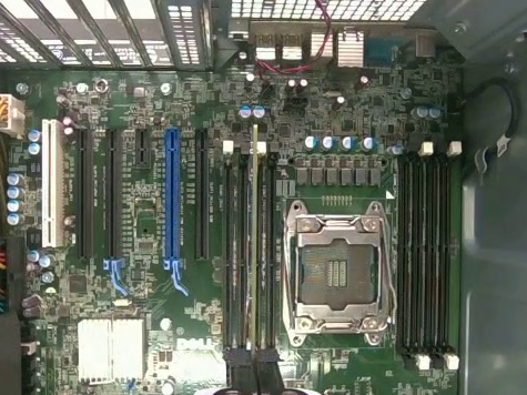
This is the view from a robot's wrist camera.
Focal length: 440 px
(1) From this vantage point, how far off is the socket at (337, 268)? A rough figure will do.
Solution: 310 millimetres.
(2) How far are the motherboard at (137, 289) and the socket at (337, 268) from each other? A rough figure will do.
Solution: 142 millimetres.
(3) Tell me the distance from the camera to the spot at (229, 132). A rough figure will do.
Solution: 310 millimetres.
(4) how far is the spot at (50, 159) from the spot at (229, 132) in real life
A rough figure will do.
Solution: 124 millimetres.
